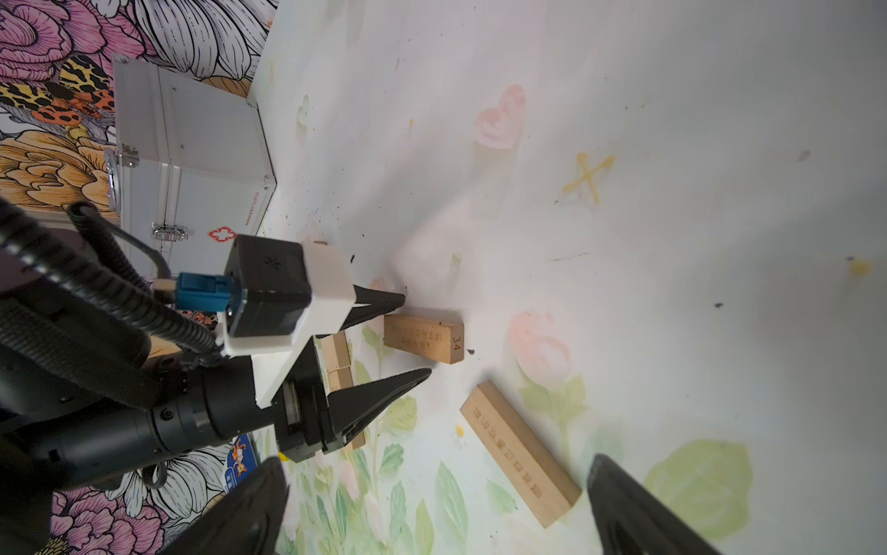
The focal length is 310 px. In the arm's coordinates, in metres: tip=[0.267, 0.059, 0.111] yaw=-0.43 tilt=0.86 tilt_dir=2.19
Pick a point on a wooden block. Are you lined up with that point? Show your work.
Wooden block: pixel (549, 492)
Spot straight below the gripper: (574, 379)
Gap right in the picture ≈ -0.004 m
Gap up in the picture ≈ -0.056 m
Picture right, in the arm's axes = (cos(yaw), sin(yaw)) = (cos(-0.43), sin(-0.43)) = (0.909, -0.417)
Picture up, in the arm's axes = (-sin(yaw), cos(yaw)) = (0.417, 0.909)
Move = gap right × picture right + gap up × picture up = -0.004 × (0.909, -0.417) + (-0.056) × (0.417, 0.909) = (-0.027, -0.049) m
New position = tip + move = (0.267, 0.059) + (-0.027, -0.049) = (0.240, 0.010) m
Distance to move = √((-0.027)² + (-0.049)²) = 0.056 m
Lined up (within 0.02 m)? 0.056 ≥ 0.02, so no
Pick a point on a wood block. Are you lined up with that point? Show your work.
Wood block: pixel (334, 361)
Spot straight below the gripper: (574, 379)
Gap right in the picture ≈ -0.238 m
Gap up in the picture ≈ -0.039 m (measured parallel to the ground, though from here the point appears above the landing spot)
Picture right, in the arm's axes = (cos(yaw), sin(yaw)) = (cos(-0.43), sin(-0.43)) = (0.909, -0.417)
Picture up, in the arm's axes = (-sin(yaw), cos(yaw)) = (0.417, 0.909)
Move = gap right × picture right + gap up × picture up = -0.238 × (0.909, -0.417) + (-0.039) × (0.417, 0.909) = (-0.233, 0.064) m
New position = tip + move = (0.267, 0.059) + (-0.233, 0.064) = (0.034, 0.123) m
Distance to move = √((-0.233)² + 0.064²) = 0.242 m
Lined up (within 0.02 m)? 0.242 ≥ 0.02, so no
